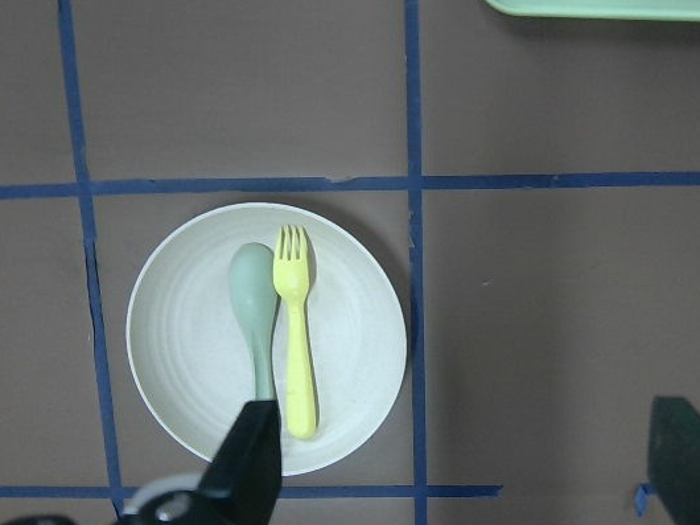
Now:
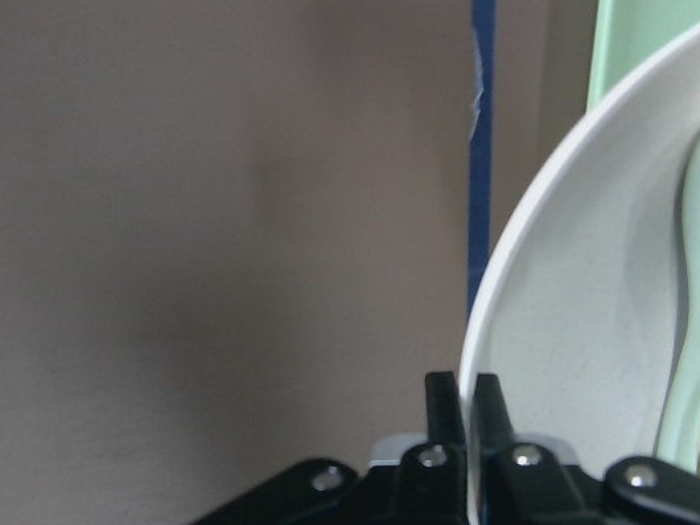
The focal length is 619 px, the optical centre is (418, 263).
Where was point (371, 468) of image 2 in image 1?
on the gripper
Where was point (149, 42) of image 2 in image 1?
out of view
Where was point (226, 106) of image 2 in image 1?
out of view
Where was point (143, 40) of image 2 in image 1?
out of view
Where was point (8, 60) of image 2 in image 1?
out of view
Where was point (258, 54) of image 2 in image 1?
out of view
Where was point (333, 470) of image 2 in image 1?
on the gripper
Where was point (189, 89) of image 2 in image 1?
out of view
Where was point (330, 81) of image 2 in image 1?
out of view
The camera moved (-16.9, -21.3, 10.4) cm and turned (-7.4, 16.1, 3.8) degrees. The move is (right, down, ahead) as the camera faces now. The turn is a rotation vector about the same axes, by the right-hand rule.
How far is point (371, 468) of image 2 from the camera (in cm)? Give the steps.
In image 1: it moves with the camera, so can't triangulate
Depth ~ 11.2 cm
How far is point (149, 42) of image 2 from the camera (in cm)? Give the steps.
In image 1: out of view, so can't triangulate
Depth ~ 21.0 cm
